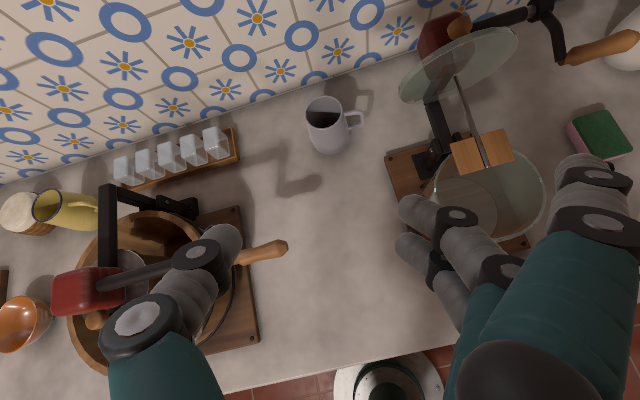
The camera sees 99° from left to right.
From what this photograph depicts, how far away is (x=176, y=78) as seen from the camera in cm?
59.6

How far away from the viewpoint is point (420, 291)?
0.536 meters

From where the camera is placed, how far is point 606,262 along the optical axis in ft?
0.178

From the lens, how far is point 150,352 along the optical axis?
0.077 meters

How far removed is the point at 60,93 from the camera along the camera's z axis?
0.563 metres

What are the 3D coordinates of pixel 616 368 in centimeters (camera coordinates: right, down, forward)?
(4.3, 2.4, 4.0)

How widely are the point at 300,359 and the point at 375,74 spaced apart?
66.7 cm

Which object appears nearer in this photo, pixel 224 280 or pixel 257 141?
pixel 224 280

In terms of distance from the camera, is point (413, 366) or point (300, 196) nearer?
point (300, 196)

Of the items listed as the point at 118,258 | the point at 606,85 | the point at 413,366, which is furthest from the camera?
the point at 413,366

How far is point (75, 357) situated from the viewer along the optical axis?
624 millimetres

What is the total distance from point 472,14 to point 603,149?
1.283 ft

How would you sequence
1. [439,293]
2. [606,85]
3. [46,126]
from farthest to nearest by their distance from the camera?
[46,126] > [606,85] > [439,293]

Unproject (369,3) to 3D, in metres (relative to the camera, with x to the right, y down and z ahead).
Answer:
(0.097, -0.386, 0.538)

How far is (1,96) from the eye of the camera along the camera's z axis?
538 mm

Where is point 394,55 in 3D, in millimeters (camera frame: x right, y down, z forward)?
(186, -361, 685)

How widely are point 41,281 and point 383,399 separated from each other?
109.5 cm

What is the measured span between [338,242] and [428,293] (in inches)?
7.93

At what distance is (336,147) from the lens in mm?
612

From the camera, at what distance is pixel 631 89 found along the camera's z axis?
1.858 feet

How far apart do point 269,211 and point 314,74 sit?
0.357 meters

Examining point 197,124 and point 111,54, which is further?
point 197,124

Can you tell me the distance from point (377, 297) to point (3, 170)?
40.42 inches
